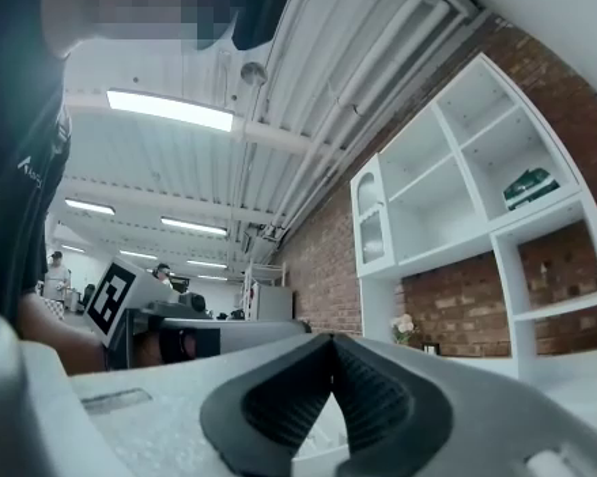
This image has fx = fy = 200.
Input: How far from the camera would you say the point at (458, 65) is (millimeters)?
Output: Maybe 797 mm.
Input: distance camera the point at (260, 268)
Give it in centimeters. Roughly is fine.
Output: 387 cm.
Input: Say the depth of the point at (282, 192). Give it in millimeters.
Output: The point at (282, 192) sits about 3266 mm away.
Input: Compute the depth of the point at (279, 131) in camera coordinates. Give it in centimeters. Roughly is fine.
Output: It's 207 cm away.
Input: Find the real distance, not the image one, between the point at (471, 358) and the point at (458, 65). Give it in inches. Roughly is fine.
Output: Best guess: 66 in.
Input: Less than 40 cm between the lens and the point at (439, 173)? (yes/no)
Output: no
